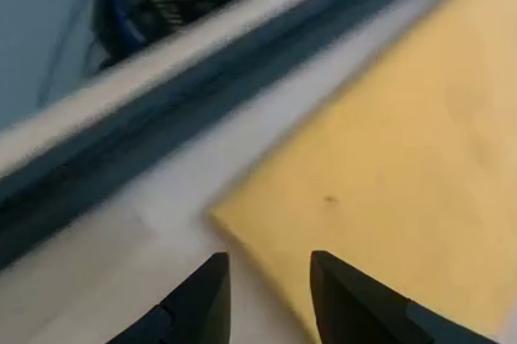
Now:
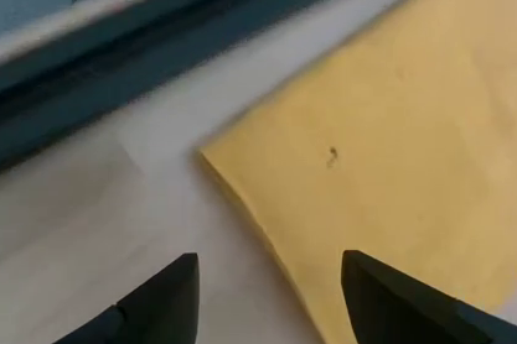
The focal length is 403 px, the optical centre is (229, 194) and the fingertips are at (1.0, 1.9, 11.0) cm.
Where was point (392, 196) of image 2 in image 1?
[387, 233]
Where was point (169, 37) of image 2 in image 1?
[173, 113]
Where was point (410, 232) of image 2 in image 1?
[408, 264]
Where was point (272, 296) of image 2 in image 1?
[290, 339]
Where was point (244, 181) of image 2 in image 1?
[255, 234]
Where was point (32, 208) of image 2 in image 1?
[64, 279]
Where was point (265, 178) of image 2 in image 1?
[273, 230]
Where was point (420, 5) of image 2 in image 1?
[397, 56]
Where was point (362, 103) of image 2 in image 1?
[352, 151]
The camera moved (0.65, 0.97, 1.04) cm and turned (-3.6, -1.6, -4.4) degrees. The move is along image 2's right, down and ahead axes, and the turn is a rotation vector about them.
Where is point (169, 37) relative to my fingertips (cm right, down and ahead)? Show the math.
Match in image 1: (173, 113)
Lens distortion: small
Without the rotation = (173, 113) rotated by (3.6, 1.6, 4.4) degrees = (191, 83)
Disparity in y = 83 - 37 = 46 px
Pixels from centre = 83 - 194 = -111 px
Depth = (focal length * move down - pixels from centre * move ahead) / disparity = (403 * 0.97 - (-111) * 1.04) / 46 = (390.91 - (-115.44)) / 46 = 506.35 / 46 = 11.0 cm
Right of the camera = (x - centre x) * depth / focal length = (169 - 229) * 11.0 / 403 = -1.6 cm
Down from the camera = (y - centre y) * depth / focal length = (37 - 194) * 11.0 / 403 = -4.3 cm
From the fingertips = (right, down, depth) - fingertips = (-1.6, -4.3, 11.0) - (1.0, 1.9, 11.0) = (-2.6, -6.2, 0.0) cm
Between the fingers? no
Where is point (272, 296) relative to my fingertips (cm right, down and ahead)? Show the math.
Match in image 1: (290, 339)
Lens distortion: small
Without the rotation = (290, 339) rotated by (3.6, 1.6, 4.4) degrees = (290, 316)
Disparity in y = 316 - 296 = 20 px
Pixels from centre = 316 - 194 = 122 px
Depth = (focal length * move down - pixels from centre * move ahead) / disparity = (403 * 0.97 - 122 * 1.04) / 20 = (390.91 - 126.88) / 20 = 264.03 / 20 = 13.2 cm
Right of the camera = (x - centre x) * depth / focal length = (272 - 229) * 13.2 / 403 = 1.4 cm
Down from the camera = (y - centre y) * depth / focal length = (296 - 194) * 13.2 / 403 = 3.3 cm
From the fingertips = (right, down, depth) - fingertips = (1.4, 3.3, 13.2) - (1.0, 1.9, 11.0) = (0.4, 1.4, 2.2) cm
Between the fingers? no
